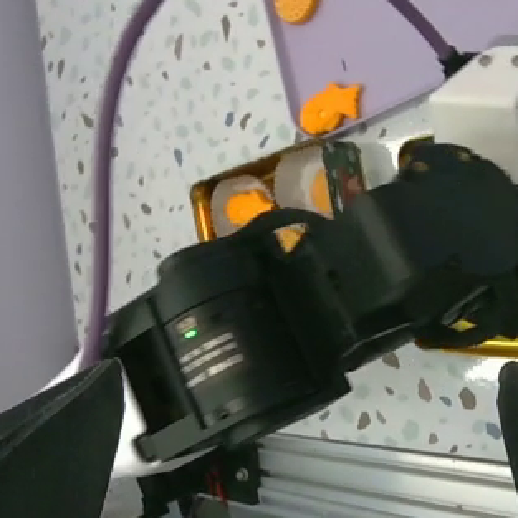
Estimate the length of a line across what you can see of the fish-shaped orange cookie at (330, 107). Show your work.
True size ≈ 5.9 cm
Endpoints: (300, 122), (359, 93)
Size in pixels = √((359 − 300)² + (122 − 93)²) = 66 px
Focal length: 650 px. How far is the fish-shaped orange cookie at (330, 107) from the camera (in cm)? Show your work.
Distance = focal length × true size ÷ size in pixels = 650 × 5.9 ÷ 66 = 58.1 cm
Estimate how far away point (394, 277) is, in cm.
22.5
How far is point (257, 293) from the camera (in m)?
0.267
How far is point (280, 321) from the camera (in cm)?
26.8
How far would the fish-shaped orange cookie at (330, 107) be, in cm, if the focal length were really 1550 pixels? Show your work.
Distance = focal length × true size ÷ size in pixels = 1550 × 5.9 ÷ 66 = 138.6 cm
